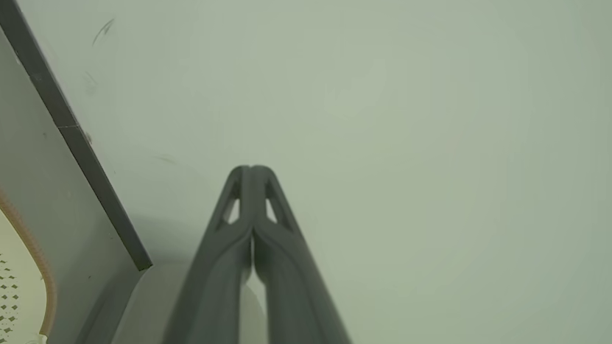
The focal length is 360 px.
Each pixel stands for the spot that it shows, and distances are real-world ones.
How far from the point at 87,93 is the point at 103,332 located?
39.6cm

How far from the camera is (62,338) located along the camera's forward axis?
59.3cm

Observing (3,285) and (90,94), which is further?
(90,94)

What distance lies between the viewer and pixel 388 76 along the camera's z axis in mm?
502

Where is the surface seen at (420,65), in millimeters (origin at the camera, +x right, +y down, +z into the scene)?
(152, -142, 492)

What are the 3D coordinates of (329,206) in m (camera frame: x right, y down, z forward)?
(0.039, 0.058, 0.645)

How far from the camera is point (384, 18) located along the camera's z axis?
45.8 centimetres

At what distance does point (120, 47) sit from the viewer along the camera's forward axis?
0.494 meters

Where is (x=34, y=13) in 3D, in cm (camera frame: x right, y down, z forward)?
(-41.2, -23.9, 47.3)

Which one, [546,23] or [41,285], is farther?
[546,23]

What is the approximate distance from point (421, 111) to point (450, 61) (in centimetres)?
7.8

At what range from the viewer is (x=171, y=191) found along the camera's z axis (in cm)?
64.6

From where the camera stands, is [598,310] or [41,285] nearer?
[41,285]

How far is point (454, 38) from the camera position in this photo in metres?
0.469

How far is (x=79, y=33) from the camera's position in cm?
48.4

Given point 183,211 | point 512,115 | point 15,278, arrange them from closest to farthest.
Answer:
point 15,278, point 512,115, point 183,211

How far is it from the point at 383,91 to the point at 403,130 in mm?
69

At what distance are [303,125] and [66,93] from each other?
1.302 ft

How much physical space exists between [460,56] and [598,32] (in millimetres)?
158

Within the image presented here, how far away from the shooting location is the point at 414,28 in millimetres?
465

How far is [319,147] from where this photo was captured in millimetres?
575

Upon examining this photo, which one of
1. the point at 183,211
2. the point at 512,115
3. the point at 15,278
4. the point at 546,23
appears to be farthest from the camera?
the point at 183,211

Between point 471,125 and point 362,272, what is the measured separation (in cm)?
35.3
